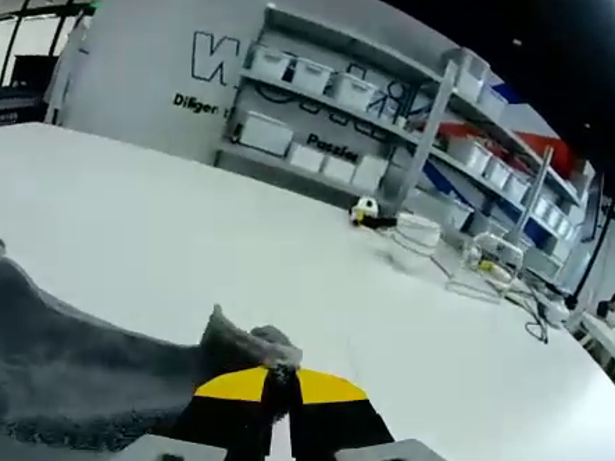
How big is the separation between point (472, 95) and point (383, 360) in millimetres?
2549

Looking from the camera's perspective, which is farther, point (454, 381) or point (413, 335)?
point (413, 335)

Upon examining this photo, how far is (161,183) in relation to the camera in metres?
0.631

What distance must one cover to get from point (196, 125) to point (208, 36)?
2.816 feet

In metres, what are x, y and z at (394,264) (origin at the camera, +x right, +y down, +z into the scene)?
(0.222, 0.085, 0.716)

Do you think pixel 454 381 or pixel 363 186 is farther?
pixel 363 186

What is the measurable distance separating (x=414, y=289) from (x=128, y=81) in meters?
2.789

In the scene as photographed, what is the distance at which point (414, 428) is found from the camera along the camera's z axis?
241 mm

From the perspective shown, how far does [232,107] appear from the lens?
233.0 cm

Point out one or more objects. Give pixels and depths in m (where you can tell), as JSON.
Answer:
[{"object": "grey towel", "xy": [22, 333]}, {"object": "white table", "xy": [229, 250], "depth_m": 0.461}]

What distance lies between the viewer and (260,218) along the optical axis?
656 millimetres

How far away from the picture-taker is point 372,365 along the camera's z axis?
12.71 inches

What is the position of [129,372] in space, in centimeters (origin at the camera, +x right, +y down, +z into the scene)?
(-13.3, 11.0, 17.5)

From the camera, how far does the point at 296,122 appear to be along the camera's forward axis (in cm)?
252.2

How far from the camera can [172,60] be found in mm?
2115

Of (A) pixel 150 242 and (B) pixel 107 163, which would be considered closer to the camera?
(A) pixel 150 242

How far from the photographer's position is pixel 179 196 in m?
0.602

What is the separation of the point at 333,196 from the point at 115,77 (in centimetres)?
237.5
